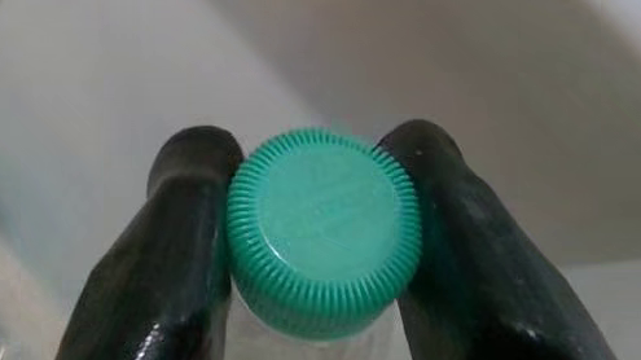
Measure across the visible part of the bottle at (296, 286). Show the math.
Actual size: about 2.3 cm
Endpoints: (236, 285), (402, 290)
Size in the image = sqrt((402 - 236)^2 + (290 - 285)^2) = 166 px
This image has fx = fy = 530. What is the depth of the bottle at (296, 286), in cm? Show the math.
Depth = focal length * actual size / size in the image = 530 * 2.3 / 166 = 7.3 cm
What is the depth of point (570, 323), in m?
0.059
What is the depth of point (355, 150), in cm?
8.1
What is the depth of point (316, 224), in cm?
7.4
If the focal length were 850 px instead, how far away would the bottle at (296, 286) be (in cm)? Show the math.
Depth = focal length * actual size / size in the image = 850 * 2.3 / 166 = 11.8 cm
